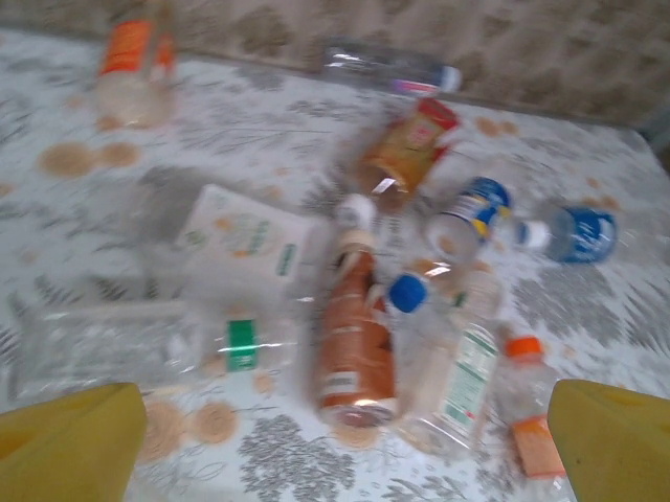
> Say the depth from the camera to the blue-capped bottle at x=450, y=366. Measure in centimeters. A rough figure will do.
30 cm
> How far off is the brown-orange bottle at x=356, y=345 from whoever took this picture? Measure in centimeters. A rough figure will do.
28 cm
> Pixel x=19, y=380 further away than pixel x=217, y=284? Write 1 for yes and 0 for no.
0
